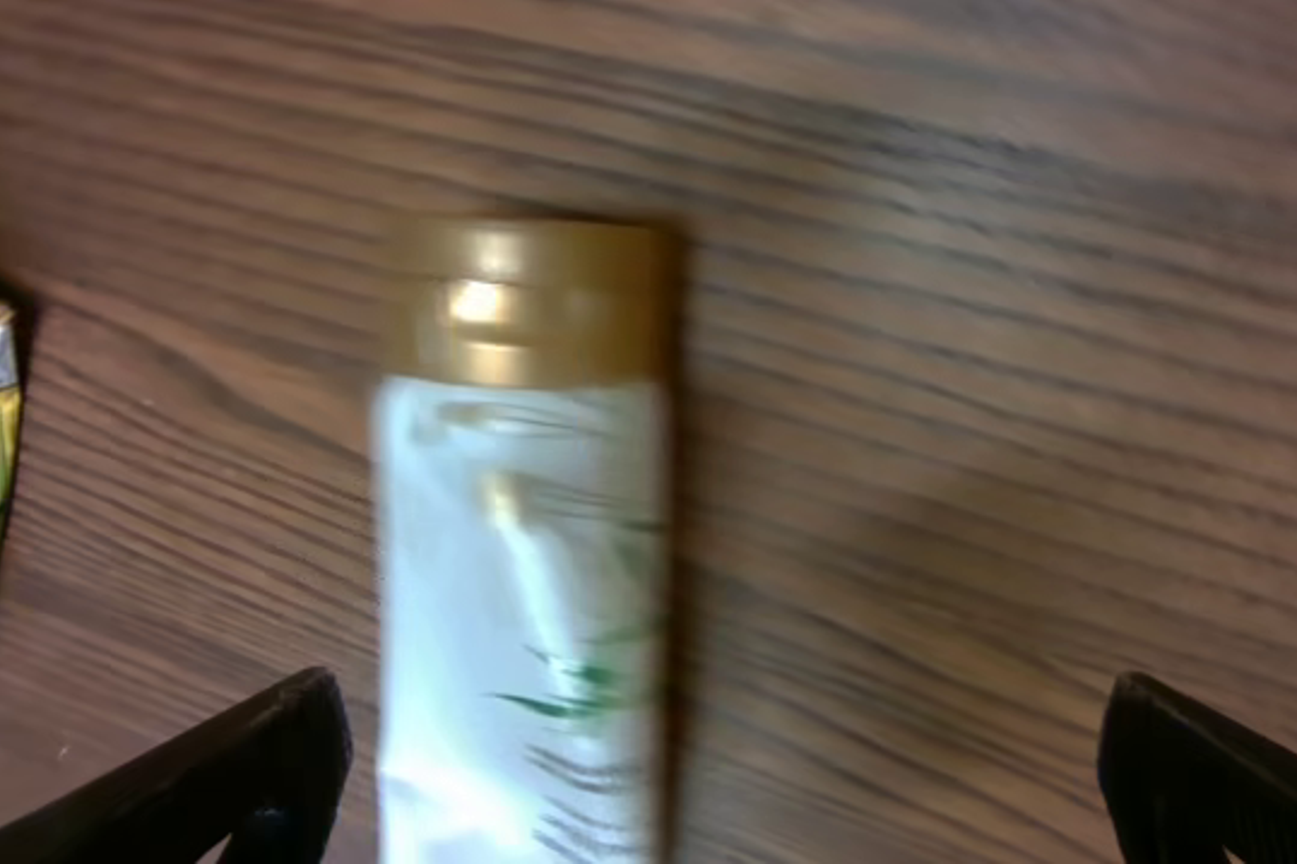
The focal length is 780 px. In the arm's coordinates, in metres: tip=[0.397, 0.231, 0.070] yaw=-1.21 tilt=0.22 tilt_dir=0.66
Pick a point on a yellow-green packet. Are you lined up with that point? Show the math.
Yellow-green packet: pixel (1, 386)
Going straight down, the gripper lands at: (744, 514)
Gap right in the image ≈ -0.167 m
Gap up in the image ≈ 0.026 m
Image right, in the arm's axes = (cos(yaw), sin(yaw)) = (cos(-1.21), sin(-1.21)) = (0.353, -0.936)
Image up, in the arm's axes = (-sin(yaw), cos(yaw)) = (0.936, 0.353)
Move = gap right * image right + gap up * image up = -0.167 * (0.353, -0.936) + 0.026 * (0.936, 0.353) = (-0.035, 0.165) m
Goal = tip + move = (0.397, 0.231) + (-0.035, 0.165) = (0.362, 0.396) m
Length of the move = sqrt((-0.035)^2 + 0.165^2) = 0.169 m
Lined up (within 0.02 m)? 0.169 >= 0.02, so no
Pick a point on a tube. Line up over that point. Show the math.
Tube: pixel (520, 441)
Going straight down, the gripper lands at: (744, 514)
Gap right in the image ≈ -0.039 m
Gap up in the image ≈ 0.022 m
Image right, in the arm's axes = (cos(yaw), sin(yaw)) = (cos(-1.21), sin(-1.21)) = (0.353, -0.936)
Image up, in the arm's axes = (-sin(yaw), cos(yaw)) = (0.936, 0.353)
Move = gap right * image right + gap up * image up = -0.039 * (0.353, -0.936) + 0.022 * (0.936, 0.353) = (0.007, 0.044) m
Goal = tip + move = (0.397, 0.231) + (0.007, 0.044) = (0.404, 0.275) m
Length of the move = sqrt(0.007^2 + 0.044^2) = 0.045 m
Lined up already (within 0.02 m)? 0.045 >= 0.02, so no
